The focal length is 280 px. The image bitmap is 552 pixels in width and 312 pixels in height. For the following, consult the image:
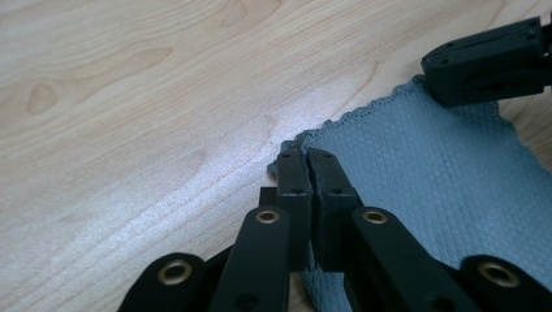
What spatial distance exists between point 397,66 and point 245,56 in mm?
78

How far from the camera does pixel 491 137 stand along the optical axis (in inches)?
4.47

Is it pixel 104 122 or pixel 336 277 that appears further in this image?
pixel 104 122

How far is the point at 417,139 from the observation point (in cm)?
11.0

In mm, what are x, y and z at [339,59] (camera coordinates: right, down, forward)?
(32, -50, 144)

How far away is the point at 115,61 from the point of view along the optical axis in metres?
0.13

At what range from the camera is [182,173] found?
11.2cm

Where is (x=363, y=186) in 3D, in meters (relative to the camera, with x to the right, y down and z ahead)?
(0.031, 0.011, 0.099)

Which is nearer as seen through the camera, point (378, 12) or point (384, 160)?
point (384, 160)

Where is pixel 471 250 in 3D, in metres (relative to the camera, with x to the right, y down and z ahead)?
(0.063, 0.031, 0.091)

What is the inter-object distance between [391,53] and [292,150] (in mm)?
87

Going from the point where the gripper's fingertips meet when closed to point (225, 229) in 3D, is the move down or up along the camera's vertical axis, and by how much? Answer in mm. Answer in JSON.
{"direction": "down", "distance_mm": 20}

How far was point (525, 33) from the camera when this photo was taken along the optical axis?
0.342ft

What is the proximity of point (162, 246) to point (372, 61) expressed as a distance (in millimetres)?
130

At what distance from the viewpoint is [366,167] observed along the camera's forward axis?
0.334ft

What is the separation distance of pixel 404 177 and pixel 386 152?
1.1 centimetres

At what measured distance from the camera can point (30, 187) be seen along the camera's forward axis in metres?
0.10

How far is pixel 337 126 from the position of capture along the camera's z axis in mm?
111

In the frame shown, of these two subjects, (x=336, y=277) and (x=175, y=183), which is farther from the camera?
(x=175, y=183)

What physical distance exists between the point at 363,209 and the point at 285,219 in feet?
0.07

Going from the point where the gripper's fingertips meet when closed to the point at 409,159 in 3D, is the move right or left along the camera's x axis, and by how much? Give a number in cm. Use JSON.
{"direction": "right", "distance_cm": 4.0}

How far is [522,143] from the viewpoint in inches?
4.51

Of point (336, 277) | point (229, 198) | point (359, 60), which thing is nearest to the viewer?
point (336, 277)

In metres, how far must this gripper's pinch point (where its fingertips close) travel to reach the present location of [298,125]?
0.02

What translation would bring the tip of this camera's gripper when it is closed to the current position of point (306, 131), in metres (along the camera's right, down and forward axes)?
(0.003, -0.018, 0.006)

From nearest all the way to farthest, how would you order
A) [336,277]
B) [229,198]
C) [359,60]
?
[336,277] → [229,198] → [359,60]

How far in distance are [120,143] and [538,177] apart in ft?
0.53
